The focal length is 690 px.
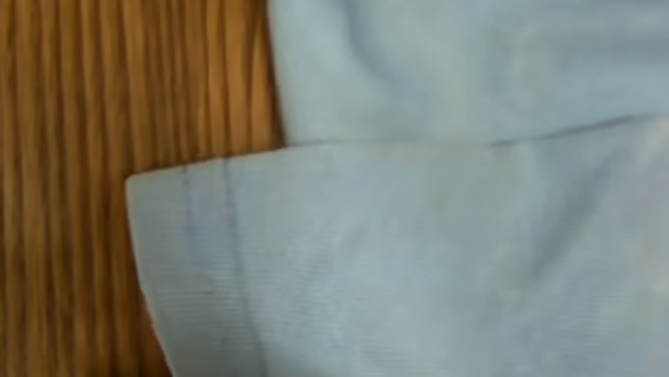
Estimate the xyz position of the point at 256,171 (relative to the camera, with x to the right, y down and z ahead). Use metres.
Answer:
(-0.013, -0.003, 0.115)

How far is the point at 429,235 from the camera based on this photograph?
121 millimetres

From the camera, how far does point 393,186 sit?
12.1 centimetres

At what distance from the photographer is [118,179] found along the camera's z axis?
4.36 inches

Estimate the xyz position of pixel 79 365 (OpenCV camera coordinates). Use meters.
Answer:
(-0.040, 0.028, 0.104)

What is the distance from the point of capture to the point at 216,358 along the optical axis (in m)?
0.108

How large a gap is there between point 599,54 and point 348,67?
5.1 centimetres

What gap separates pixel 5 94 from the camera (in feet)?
0.351

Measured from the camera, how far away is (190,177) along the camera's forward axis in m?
0.112

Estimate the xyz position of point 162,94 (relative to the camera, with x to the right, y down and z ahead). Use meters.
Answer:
(-0.029, -0.016, 0.116)

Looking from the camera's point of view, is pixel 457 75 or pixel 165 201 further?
pixel 457 75

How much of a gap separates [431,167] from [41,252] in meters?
0.067

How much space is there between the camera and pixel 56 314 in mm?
104

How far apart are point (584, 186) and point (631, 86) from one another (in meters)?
0.024

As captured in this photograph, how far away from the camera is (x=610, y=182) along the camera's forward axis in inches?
5.26

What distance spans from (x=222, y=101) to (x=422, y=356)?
54 millimetres

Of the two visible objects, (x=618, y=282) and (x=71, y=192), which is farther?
(x=618, y=282)

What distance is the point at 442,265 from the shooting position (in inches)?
4.77
